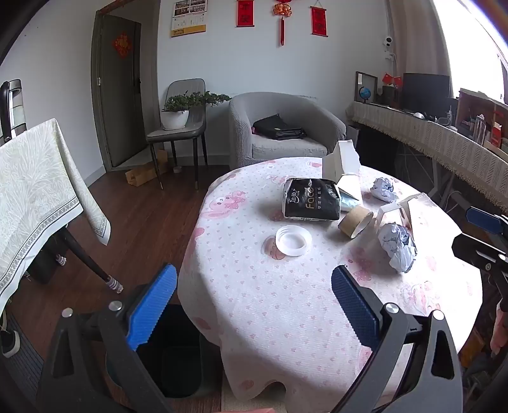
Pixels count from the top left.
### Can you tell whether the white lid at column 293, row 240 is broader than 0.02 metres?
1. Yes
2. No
1.

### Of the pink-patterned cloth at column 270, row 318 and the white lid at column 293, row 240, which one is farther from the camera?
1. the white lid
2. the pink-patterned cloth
1.

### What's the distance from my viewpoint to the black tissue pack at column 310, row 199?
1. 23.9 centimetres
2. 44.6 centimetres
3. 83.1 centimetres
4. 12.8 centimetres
1.

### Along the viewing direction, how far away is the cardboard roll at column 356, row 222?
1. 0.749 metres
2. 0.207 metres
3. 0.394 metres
2.

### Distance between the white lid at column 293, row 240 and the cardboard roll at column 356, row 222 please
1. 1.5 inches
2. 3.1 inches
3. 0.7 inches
2.

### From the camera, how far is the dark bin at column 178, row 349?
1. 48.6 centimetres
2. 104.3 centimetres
1.

